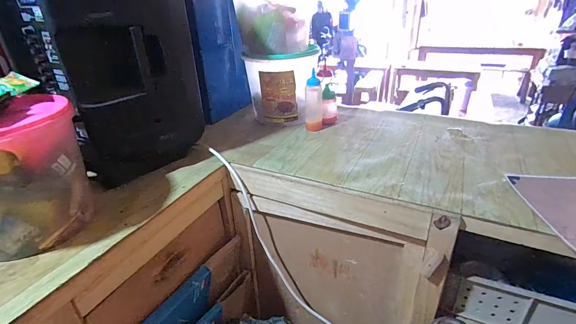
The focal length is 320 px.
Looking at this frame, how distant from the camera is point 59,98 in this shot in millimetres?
658

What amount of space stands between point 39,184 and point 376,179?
27.13 inches

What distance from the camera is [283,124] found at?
3.722 ft

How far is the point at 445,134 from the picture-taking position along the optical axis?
0.990 meters

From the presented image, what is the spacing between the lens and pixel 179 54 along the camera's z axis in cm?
79.2

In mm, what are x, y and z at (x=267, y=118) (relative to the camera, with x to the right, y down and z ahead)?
(-70, -149, 1097)

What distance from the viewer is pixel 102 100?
70.6cm

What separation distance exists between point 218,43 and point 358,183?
2.725ft

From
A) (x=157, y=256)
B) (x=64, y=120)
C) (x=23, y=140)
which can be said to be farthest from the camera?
(x=157, y=256)

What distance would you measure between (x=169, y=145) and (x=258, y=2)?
0.499m

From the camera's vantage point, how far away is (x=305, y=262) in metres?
0.995

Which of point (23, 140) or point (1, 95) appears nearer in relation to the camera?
point (23, 140)

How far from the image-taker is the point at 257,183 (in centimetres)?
85.4

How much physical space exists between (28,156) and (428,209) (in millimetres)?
743

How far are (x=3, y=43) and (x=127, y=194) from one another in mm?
424

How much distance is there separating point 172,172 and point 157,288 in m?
0.285

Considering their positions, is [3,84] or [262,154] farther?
[262,154]

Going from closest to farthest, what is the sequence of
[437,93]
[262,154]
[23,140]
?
[23,140], [262,154], [437,93]

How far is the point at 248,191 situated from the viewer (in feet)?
2.873

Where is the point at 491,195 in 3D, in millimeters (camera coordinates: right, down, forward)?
(442, 72, 689)

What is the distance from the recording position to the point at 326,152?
899mm

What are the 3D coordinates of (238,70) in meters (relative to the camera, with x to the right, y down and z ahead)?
(-0.192, -0.352, 1.226)
